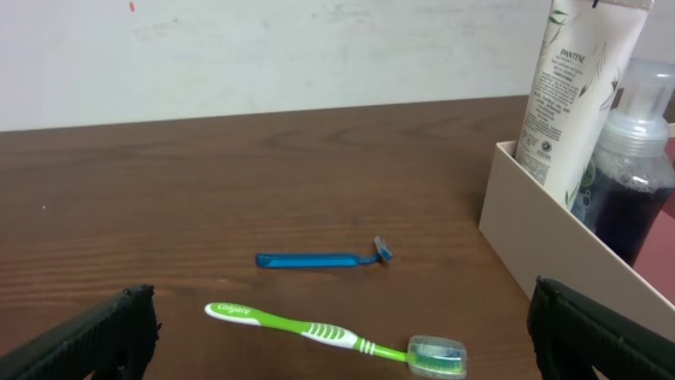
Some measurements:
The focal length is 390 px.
<question>If the hand keeps moving straight where it points, how far until the fingertips are level with the tube at column 598, row 17?
Options: 18.0 cm | 8.5 cm</question>
<answer>18.0 cm</answer>
<question>How much does the wrist need to advance for the fingertips to be even with the toothbrush at column 434, row 356?
Options: 9.8 cm | 20.3 cm</question>
<answer>9.8 cm</answer>
<question>In the image from the wrist camera, what shift lines the gripper up on the toothbrush at column 434, row 356?
Options: left 6.4 cm, up 14.6 cm | left 6.4 cm, down 14.6 cm | right 6.4 cm, down 14.6 cm | right 6.4 cm, up 14.6 cm</question>
<answer>right 6.4 cm, down 14.6 cm</answer>
